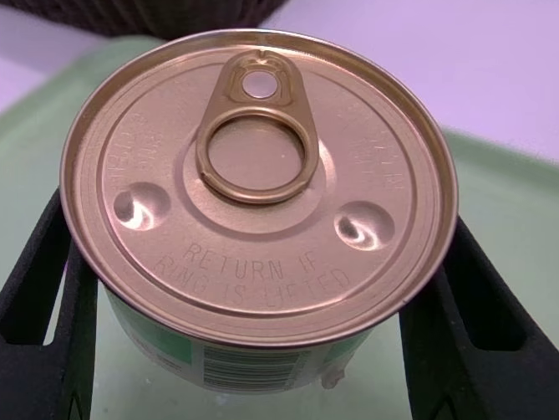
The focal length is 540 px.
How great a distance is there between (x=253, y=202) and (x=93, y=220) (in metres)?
0.028

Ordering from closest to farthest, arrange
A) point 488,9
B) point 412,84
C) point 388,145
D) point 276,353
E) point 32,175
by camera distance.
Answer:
point 276,353 → point 388,145 → point 32,175 → point 412,84 → point 488,9

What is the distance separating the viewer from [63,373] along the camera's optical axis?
76 mm

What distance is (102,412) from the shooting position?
0.573 ft

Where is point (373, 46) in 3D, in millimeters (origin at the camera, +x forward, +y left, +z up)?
(317, -51, 93)

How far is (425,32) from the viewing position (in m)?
0.324

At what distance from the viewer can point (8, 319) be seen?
84mm

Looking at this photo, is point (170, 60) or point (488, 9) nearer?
point (170, 60)

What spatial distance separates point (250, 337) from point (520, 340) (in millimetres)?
42

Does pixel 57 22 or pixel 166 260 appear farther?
pixel 57 22

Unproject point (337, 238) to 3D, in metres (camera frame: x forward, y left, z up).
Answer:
(0.094, -0.009, -0.005)

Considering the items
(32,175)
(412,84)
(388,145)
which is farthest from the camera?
(412,84)

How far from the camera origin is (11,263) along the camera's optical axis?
217mm

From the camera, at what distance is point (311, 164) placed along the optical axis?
0.315ft

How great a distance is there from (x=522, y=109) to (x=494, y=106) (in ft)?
0.040

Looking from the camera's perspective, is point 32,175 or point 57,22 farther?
point 57,22

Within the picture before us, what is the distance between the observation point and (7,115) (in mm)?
275

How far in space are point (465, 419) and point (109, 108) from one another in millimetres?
81

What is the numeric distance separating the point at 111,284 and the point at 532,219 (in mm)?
187

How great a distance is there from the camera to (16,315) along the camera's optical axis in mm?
86

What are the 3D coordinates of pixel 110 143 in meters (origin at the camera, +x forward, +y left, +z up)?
(0.098, 0.032, 0.012)

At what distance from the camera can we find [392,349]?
190mm

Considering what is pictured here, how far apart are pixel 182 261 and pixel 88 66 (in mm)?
258
